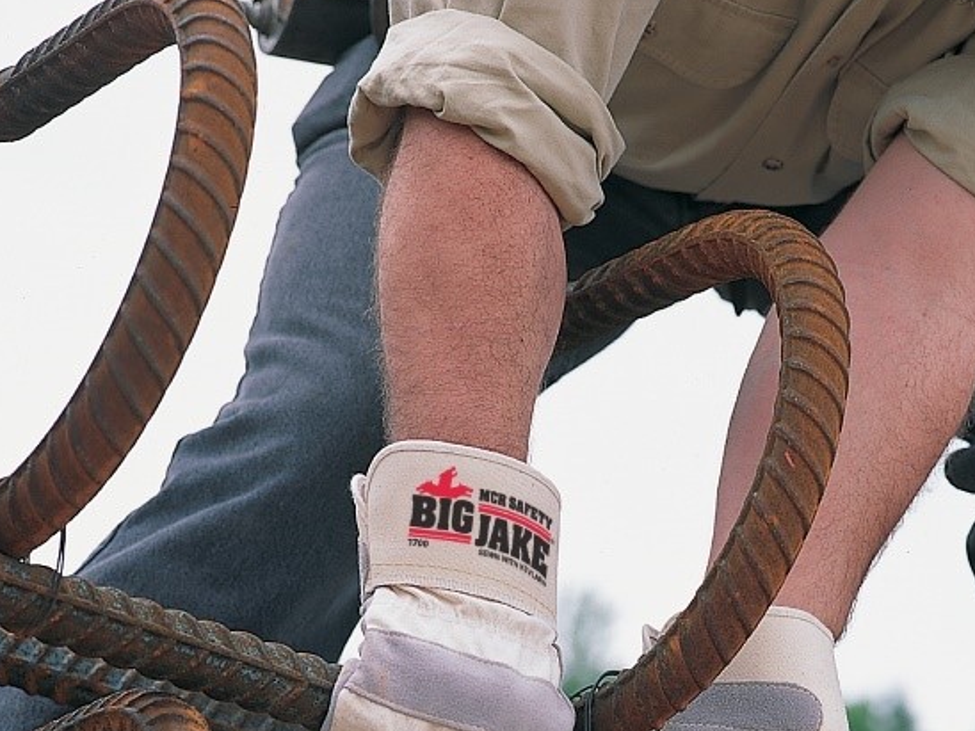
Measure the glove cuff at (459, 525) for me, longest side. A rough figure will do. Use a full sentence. A ruler laid along the glove cuff at (459, 525) would read about 11cm.
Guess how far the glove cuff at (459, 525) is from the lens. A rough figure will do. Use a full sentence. The glove cuff at (459, 525) has a depth from the camera of 172cm.
